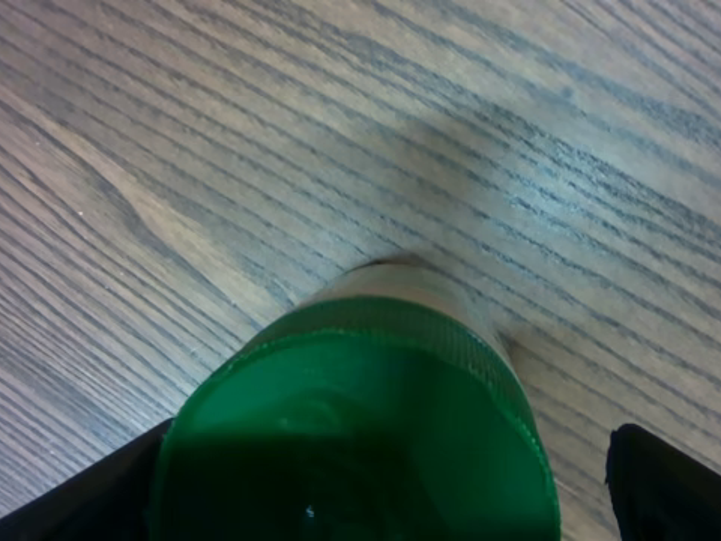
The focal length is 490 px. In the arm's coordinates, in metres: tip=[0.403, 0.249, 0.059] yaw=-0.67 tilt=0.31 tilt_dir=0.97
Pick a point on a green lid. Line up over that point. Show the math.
Green lid: at (353, 435)
Where the gripper would land: (413, 447)
Offset right in the picture ≈ -0.008 m
Offset up in the picture ≈ 0.014 m
Picture right, in the arm's axes = (cos(yaw), sin(yaw)) = (cos(-0.67), sin(-0.67)) = (0.784, -0.621)
Picture up, in the arm's axes = (-sin(yaw), cos(yaw)) = (0.621, 0.784)
Move = offset right * picture right + offset up * picture up = -0.008 * (0.784, -0.621) + 0.014 * (0.621, 0.784) = (0.002, 0.016) m
Target = tip + move = (0.403, 0.249) + (0.002, 0.016) = (0.405, 0.265) m
Distance to move = sqrt(0.002^2 + 0.016^2) = 0.016 m
Lined up before moving (within 0.02 m)? 0.016 < 0.02, so yes
